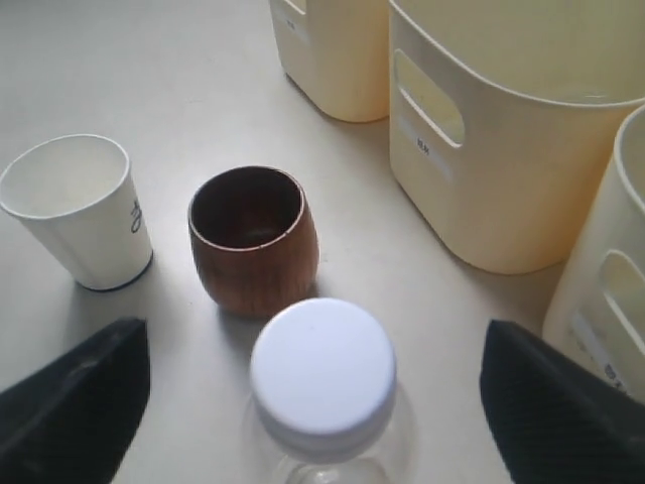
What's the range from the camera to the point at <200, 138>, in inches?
It's 17.3 in away.
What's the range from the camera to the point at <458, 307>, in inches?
It's 12.2 in away.
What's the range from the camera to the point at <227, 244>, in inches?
It's 12.3 in away.
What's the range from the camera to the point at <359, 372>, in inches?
It's 5.0 in away.
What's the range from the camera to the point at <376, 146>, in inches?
It's 16.4 in away.
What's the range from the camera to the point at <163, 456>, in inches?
It's 10.4 in away.
